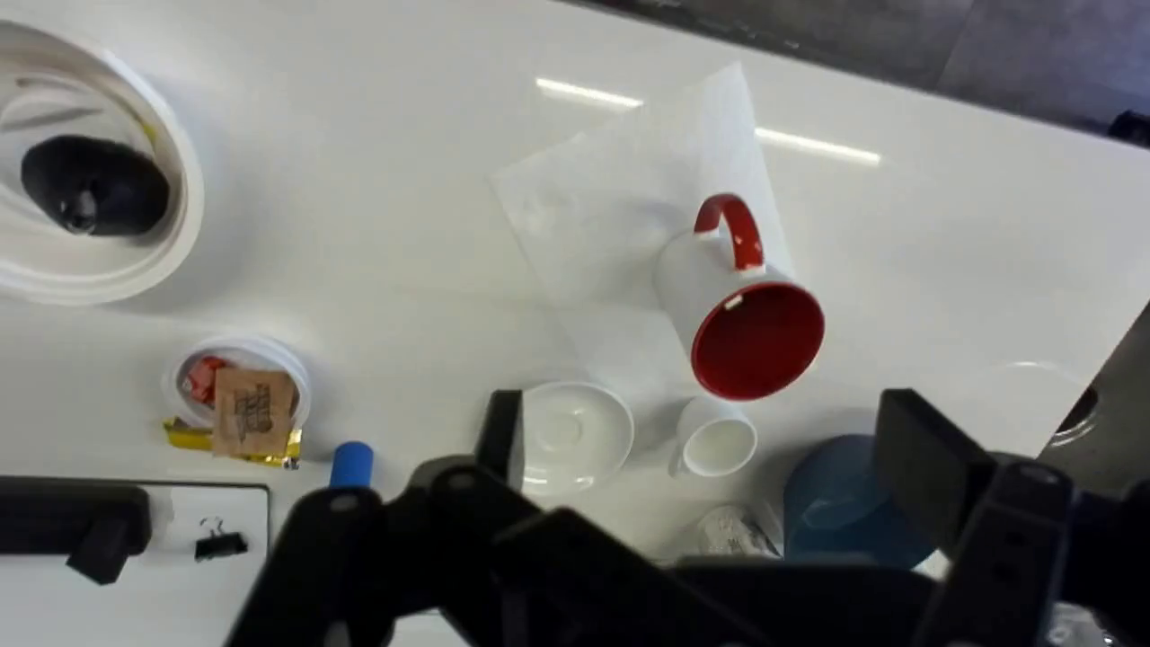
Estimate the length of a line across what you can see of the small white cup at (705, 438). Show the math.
Actual span ≈ 6.8 cm
Endpoints: (676, 433), (756, 447)
Apparent span = √((756 − 676)² + (447 − 433)²) = 81 px
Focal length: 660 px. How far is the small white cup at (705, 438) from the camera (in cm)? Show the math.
Distance = focal length × actual span ÷ apparent span = 660 × 6.8 ÷ 81 = 55.4 cm
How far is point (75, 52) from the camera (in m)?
0.330
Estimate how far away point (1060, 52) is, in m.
1.329
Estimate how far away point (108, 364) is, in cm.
45.0
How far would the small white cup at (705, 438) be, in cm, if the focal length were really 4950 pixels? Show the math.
Distance = focal length × actual span ÷ apparent span = 4950 × 6.8 ÷ 81 = 415.6 cm
